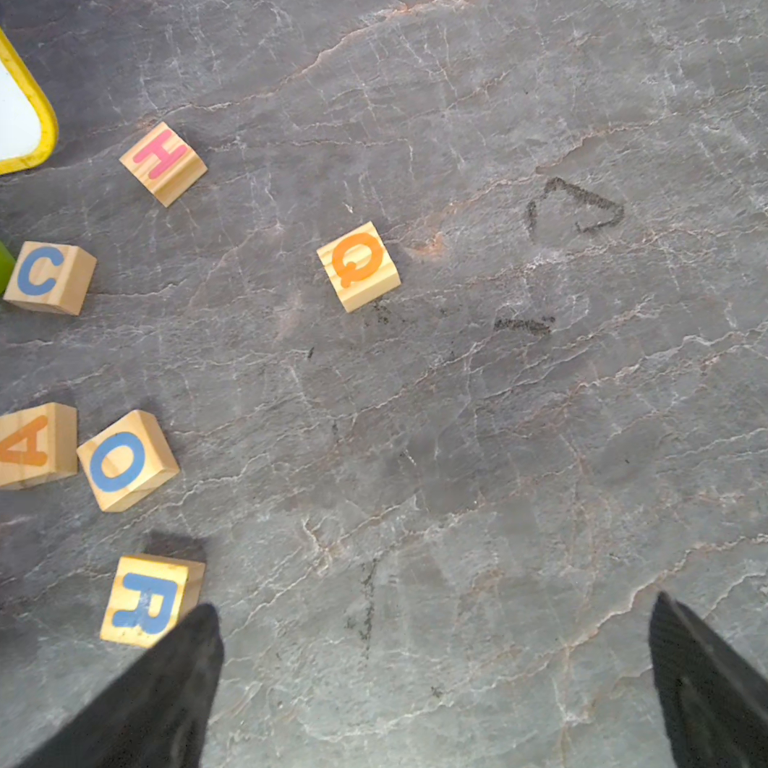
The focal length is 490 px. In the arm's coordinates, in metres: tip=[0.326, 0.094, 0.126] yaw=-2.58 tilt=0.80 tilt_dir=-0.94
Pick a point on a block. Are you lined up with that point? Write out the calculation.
Block: at (32, 448)
Spot straight below the gripper: (454, 586)
Error right in the picture: about -0.186 m
Error up in the picture: about 0.051 m
Picture right, in the arm's axes = (cos(yaw), sin(yaw)) = (cos(-2.58), sin(-2.58)) = (-0.846, -0.533)
Picture up, in the arm's axes = (-sin(yaw), cos(yaw)) = (0.533, -0.846)
Move = error right * picture right + error up * picture up = -0.186 * (-0.846, -0.533) + 0.051 * (0.533, -0.846) = (0.185, 0.056) m
New position = tip + move = (0.326, 0.094) + (0.185, 0.056) = (0.511, 0.150) m
Distance to move = sqrt(0.185^2 + 0.056^2) = 0.193 m
Lined up (within 0.02 m)? 0.193 >= 0.02, so no
